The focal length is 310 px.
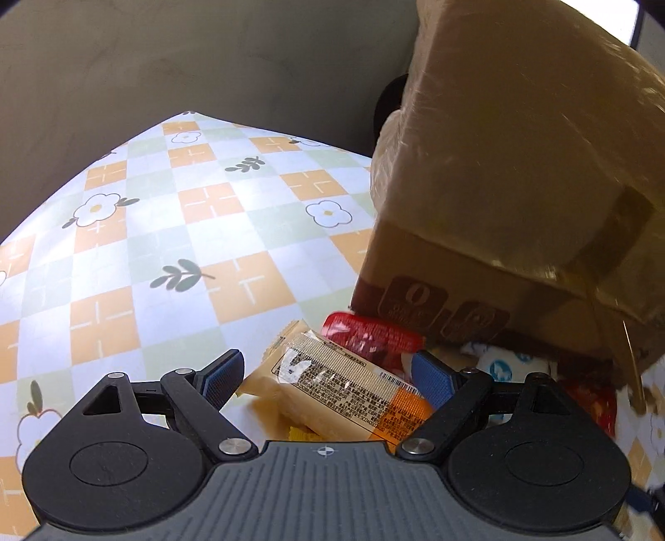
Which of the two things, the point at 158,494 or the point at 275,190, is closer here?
the point at 158,494

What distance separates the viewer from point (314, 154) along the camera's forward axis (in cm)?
38.3

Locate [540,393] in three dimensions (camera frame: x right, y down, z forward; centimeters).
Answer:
(6.8, 3.7, 7.9)

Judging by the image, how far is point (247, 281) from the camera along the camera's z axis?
225 mm

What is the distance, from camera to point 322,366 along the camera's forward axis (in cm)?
14.6

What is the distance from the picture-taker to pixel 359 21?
2.988ft

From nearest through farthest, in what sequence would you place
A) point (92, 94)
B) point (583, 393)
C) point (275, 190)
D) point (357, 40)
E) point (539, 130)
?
point (539, 130) < point (583, 393) < point (275, 190) < point (92, 94) < point (357, 40)

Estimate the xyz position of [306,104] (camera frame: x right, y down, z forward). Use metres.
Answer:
(-0.091, -0.698, 1.100)

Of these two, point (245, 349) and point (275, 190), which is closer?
point (245, 349)

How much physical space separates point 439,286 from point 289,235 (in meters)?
0.146

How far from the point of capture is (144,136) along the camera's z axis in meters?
0.368

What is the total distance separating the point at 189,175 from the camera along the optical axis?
1.016 ft

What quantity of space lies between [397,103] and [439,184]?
3.956ft

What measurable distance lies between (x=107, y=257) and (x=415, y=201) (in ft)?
0.801

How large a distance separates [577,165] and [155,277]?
0.269 m

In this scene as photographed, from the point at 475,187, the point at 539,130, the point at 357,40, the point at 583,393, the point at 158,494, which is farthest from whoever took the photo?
the point at 357,40

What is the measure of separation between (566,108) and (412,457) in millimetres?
127

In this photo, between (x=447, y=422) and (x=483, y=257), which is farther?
(x=483, y=257)

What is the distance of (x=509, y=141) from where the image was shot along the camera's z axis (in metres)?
0.098

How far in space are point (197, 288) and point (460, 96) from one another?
0.666 feet

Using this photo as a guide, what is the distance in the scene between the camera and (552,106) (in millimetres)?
80

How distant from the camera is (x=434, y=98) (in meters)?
0.097

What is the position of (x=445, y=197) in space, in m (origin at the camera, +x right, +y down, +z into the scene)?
(0.050, -0.035, 0.125)
